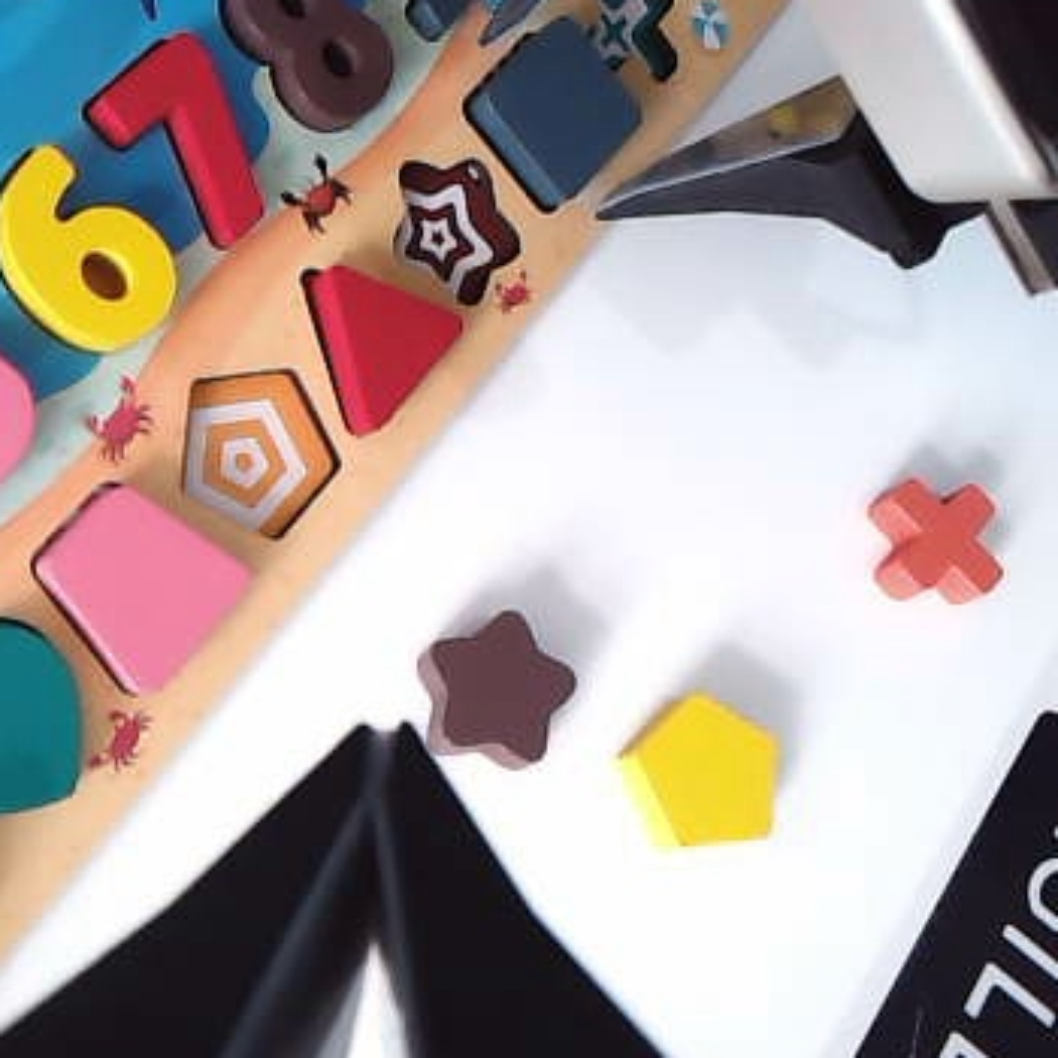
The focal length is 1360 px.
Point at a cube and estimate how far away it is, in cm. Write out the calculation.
Pixel: (551, 110)
Endpoints: (512, 55), (602, 168)
Size in pixels = √((602 - 512)² + (168 - 55)²) = 144 px
Real size ≈ 3.4 cm
Depth = focal length × real size / size in pixels = 1360 × 3.4 / 144 = 32.1 cm
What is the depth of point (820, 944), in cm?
31.9
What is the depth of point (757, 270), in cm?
35.6
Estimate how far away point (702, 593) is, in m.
0.328
